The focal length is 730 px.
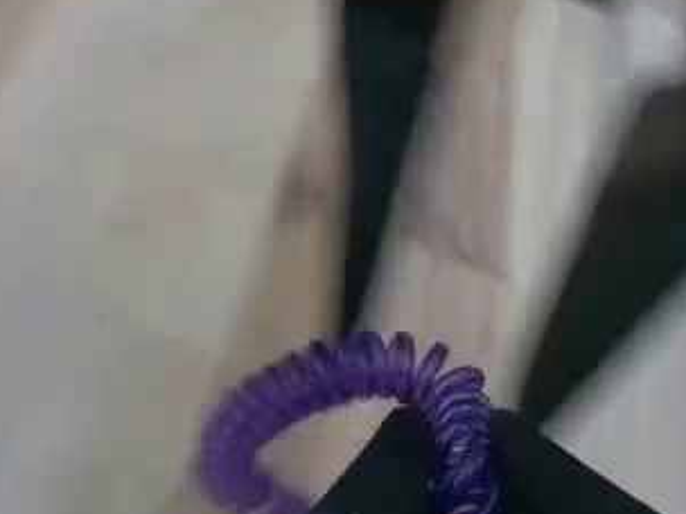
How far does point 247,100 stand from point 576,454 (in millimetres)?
157

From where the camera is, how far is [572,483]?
76 mm

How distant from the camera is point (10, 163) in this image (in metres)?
0.212

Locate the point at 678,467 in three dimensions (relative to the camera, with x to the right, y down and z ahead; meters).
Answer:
(0.112, 0.070, 0.233)

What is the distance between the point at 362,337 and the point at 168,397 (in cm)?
10.2

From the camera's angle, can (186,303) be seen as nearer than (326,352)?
No

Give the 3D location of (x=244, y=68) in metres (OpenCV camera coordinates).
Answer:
(-0.033, -0.063, 0.256)

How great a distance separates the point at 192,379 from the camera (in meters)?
0.198

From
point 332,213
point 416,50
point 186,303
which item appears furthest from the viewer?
point 332,213

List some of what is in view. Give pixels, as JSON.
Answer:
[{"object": "purple coiled spring keychain", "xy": [335, 422]}]

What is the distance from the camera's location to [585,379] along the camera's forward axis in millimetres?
110

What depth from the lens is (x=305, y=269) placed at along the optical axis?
8.87 inches

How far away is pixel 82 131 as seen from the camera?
22.4 centimetres

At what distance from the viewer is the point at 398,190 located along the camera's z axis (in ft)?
0.341

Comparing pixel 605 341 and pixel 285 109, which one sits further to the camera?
pixel 285 109

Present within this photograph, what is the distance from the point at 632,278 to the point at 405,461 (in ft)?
0.153

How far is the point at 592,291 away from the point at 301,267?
0.127 meters

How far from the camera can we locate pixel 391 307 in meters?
0.229
